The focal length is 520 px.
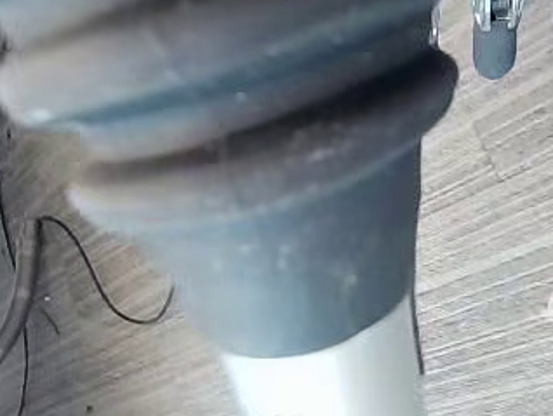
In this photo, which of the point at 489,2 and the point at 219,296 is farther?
the point at 489,2

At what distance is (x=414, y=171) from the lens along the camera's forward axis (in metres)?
0.060

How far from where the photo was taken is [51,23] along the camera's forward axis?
0.049m

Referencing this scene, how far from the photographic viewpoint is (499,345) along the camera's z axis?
0.666 meters

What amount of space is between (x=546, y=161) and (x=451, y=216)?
142mm

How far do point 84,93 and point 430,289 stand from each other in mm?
711

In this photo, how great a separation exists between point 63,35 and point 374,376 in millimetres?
50

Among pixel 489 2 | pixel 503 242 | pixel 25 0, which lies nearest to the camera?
pixel 25 0

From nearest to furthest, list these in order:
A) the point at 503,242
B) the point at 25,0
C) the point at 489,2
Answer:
the point at 25,0, the point at 489,2, the point at 503,242

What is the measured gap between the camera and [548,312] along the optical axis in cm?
62.3

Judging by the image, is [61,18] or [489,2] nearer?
[61,18]

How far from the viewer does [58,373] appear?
1305mm

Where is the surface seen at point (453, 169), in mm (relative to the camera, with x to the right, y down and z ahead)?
(231, -49, 664)

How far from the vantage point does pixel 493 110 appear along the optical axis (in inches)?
24.31

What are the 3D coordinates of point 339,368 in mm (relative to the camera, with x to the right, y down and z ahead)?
(8, 18, 63)

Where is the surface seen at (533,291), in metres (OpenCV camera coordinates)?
(0.317, 0.104, 0.629)

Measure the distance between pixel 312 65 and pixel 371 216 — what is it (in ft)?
0.058

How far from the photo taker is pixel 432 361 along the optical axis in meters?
0.728

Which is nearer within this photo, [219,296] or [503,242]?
[219,296]

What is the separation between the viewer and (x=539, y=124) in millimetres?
588

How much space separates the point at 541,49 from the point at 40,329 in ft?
4.015

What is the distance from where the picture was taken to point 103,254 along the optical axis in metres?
1.151
